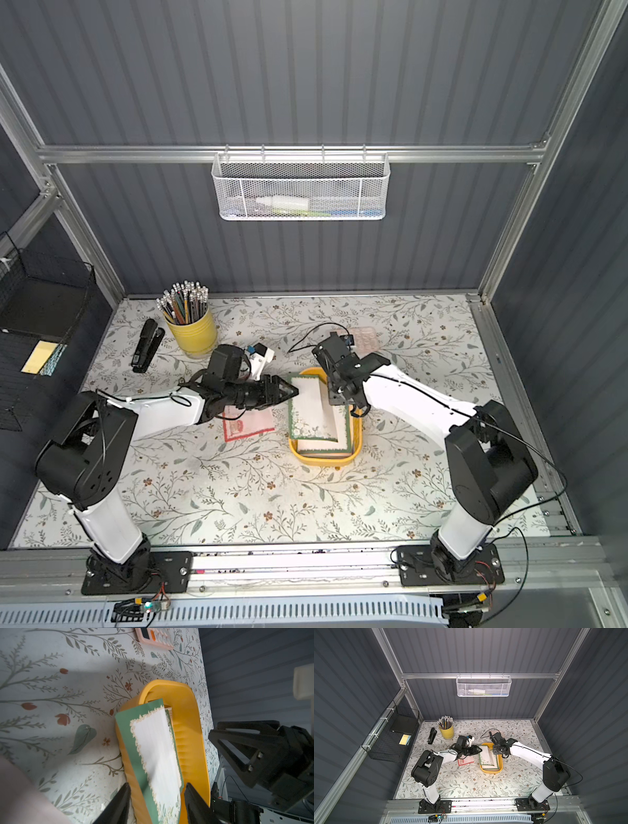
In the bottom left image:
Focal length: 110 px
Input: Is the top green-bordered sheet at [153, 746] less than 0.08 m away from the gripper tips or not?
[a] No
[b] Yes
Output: [b] Yes
